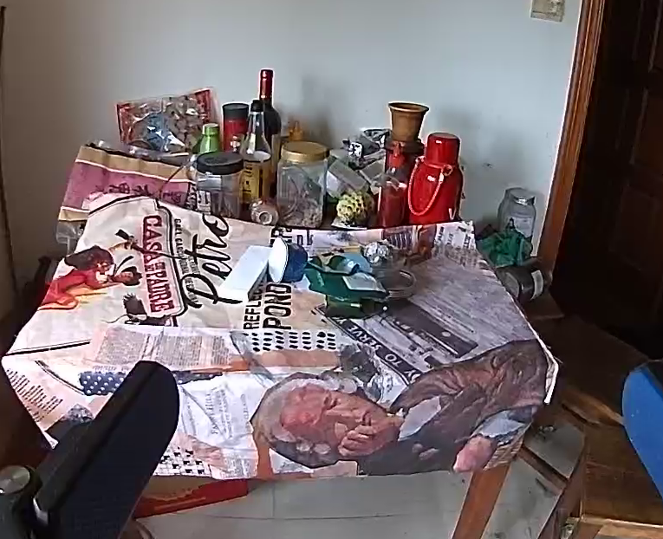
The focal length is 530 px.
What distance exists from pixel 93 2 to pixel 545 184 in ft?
4.242

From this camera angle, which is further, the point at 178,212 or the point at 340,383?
the point at 178,212

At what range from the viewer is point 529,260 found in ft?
4.313

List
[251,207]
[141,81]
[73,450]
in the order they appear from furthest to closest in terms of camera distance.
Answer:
[141,81], [251,207], [73,450]

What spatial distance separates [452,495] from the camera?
131.9cm

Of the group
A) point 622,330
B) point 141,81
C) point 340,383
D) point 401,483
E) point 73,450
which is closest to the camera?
point 73,450

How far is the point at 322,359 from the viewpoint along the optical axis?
701 millimetres

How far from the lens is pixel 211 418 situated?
684mm

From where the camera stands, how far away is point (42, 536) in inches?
2.71

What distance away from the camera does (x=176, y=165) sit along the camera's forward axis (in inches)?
41.68

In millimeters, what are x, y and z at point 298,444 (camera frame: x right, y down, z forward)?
(-50, 243, 715)

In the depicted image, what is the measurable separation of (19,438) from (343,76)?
1.320 meters

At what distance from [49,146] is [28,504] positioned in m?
1.407

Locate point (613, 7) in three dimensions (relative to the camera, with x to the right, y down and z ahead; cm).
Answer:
(120.5, -113.0, 187.3)

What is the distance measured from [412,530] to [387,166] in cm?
89.2

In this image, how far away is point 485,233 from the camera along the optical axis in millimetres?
1428

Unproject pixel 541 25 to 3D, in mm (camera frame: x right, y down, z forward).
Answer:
(518, -610, 1161)

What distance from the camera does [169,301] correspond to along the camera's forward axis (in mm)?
798

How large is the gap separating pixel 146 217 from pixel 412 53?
0.732 metres

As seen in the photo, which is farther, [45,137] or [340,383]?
[45,137]

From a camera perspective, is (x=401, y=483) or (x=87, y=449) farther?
(x=401, y=483)

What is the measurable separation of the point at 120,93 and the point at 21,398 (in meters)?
0.820

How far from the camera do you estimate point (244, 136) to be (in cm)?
109.8
